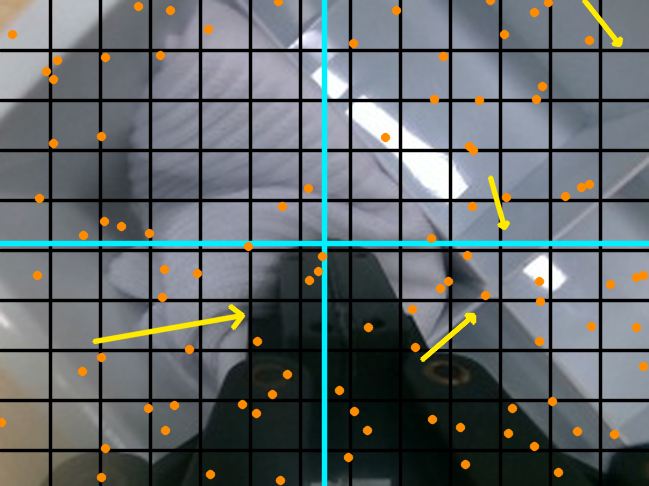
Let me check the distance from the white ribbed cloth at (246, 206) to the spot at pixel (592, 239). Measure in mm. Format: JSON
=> {"answer_mm": 111}
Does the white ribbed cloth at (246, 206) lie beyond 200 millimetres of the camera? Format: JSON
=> {"answer": false}
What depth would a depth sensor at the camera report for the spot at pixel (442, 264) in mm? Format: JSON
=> {"answer_mm": 97}
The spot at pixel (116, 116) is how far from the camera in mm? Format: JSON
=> {"answer_mm": 102}
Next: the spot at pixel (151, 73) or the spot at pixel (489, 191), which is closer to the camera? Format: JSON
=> {"answer": "spot at pixel (151, 73)"}
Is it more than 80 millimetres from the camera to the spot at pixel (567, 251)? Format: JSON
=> {"answer": true}
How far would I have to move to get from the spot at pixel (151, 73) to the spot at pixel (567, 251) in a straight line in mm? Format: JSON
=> {"answer_mm": 121}
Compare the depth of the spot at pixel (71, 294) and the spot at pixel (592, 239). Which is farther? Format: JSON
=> {"answer": "spot at pixel (592, 239)"}
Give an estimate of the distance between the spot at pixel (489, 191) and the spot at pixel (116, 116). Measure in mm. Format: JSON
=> {"answer_mm": 102}
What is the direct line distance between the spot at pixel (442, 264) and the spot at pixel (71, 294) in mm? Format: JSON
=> {"answer_mm": 66}
